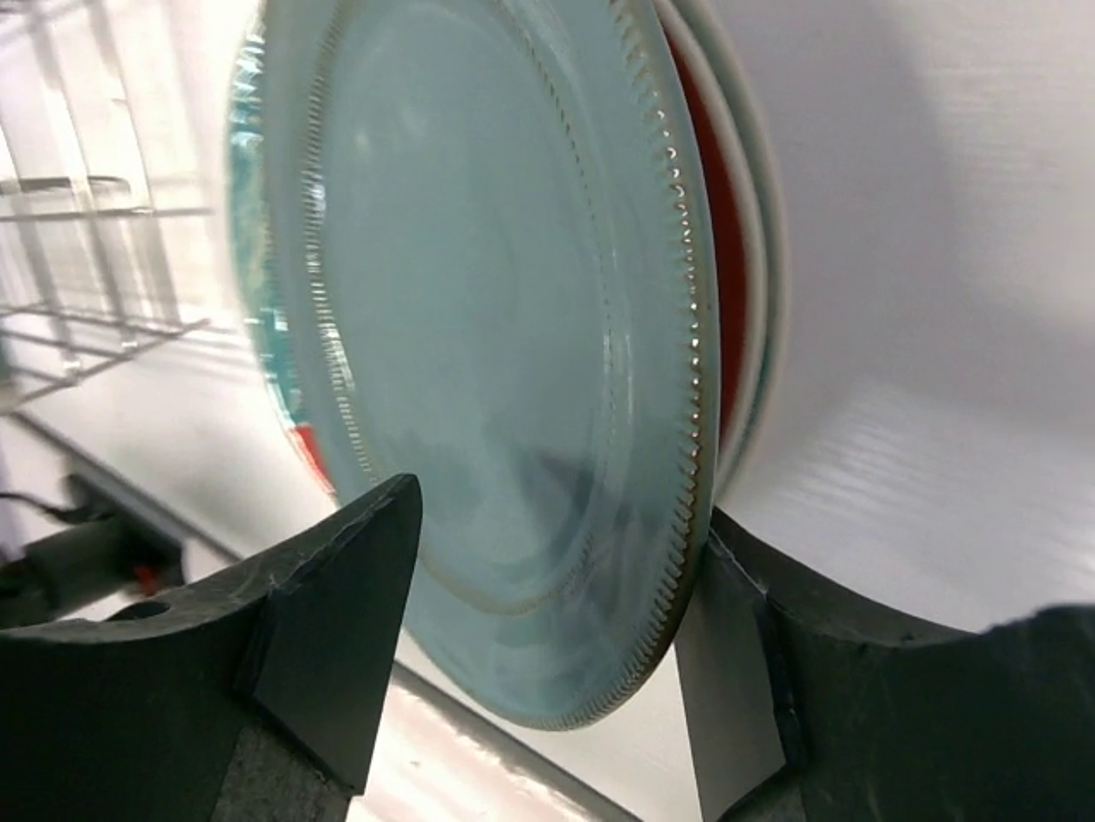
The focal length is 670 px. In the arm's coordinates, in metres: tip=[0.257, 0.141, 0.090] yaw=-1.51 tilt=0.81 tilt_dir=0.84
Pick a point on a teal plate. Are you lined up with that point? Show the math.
Teal plate: pixel (497, 341)
Going straight down, the gripper lands at: (574, 471)
Error right in the image ~ -0.035 m
Error up in the image ~ 0.024 m
Image right, in the arm's axes = (cos(yaw), sin(yaw)) = (cos(-1.51), sin(-1.51)) = (0.061, -0.998)
Image up, in the arm's axes = (-sin(yaw), cos(yaw)) = (0.998, 0.061)
Move = error right * image right + error up * image up = -0.035 * (0.061, -0.998) + 0.024 * (0.998, 0.061) = (0.022, 0.036) m
Target = tip + move = (0.257, 0.141) + (0.022, 0.036) = (0.279, 0.177) m
Distance to move = sqrt(0.022**2 + 0.036**2) = 0.042 m
Lined up (within 0.02 m)? 0.042 >= 0.02, so no
